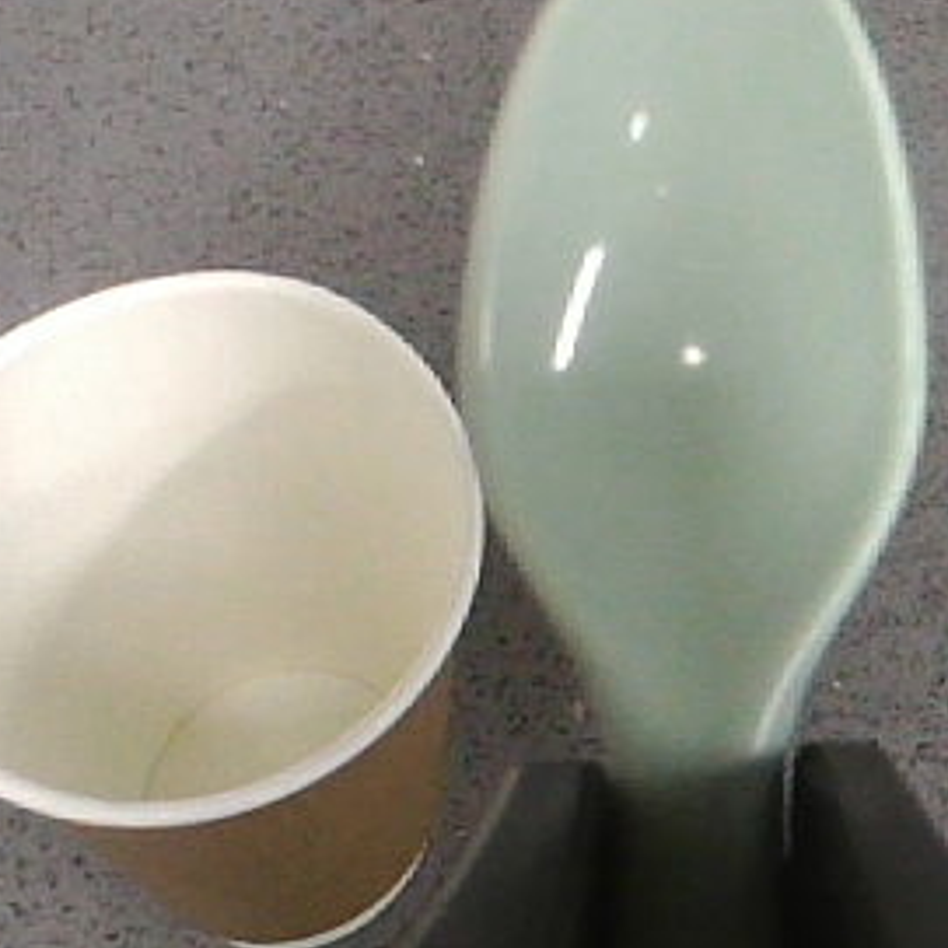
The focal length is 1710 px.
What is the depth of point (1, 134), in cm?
44.4
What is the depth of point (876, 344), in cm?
12.3
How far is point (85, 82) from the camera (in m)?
0.454
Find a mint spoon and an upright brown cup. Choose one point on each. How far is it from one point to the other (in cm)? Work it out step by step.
Mint spoon: pixel (697, 341), depth: about 12.6 cm
Upright brown cup: pixel (173, 550), depth: about 30.4 cm
Gap across the image: about 9.5 cm
Depth gap = 30.4 - 12.6 = 17.8 cm
Distance = sqrt(gap across the image^2 + depth gap^2) = sqrt(9.5^2 + 17.8^2) = 20.2 cm
